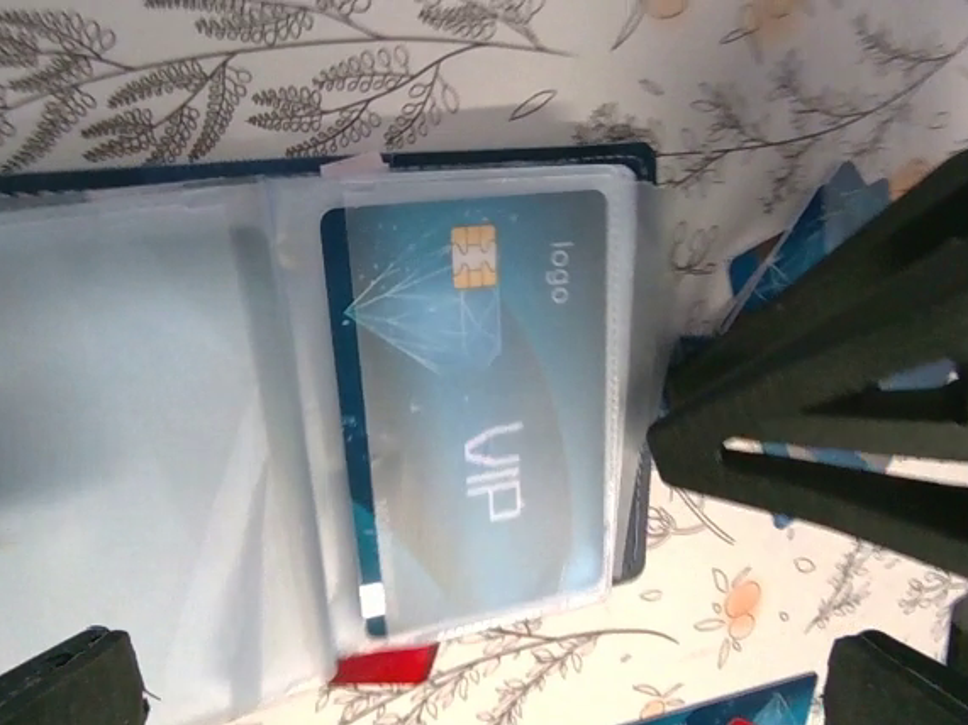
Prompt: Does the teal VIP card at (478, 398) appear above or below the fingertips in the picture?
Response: Above

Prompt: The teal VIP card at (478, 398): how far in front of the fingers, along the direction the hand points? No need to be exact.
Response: About 6 centimetres

